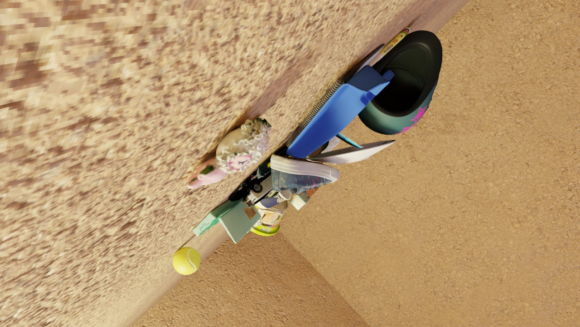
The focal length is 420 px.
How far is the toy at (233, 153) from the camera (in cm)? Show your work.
Endpoints: (186, 185), (271, 125)
Physical size ≈ 11.2 cm
Size in pixels = sqrt((271 - 186)^2 + (185 - 125)^2) = 104 px
Distance = focal length * physical size / size in pixels = 420 * 11.2 / 104 = 45.2 cm
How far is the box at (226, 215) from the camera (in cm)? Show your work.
Endpoints: (193, 232), (260, 215)
Physical size ≈ 16.0 cm
Size in pixels = sqrt((260 - 193)^2 + (232 - 215)^2) = 69 px
Distance = focal length * physical size / size in pixels = 420 * 16.0 / 69 = 97.4 cm
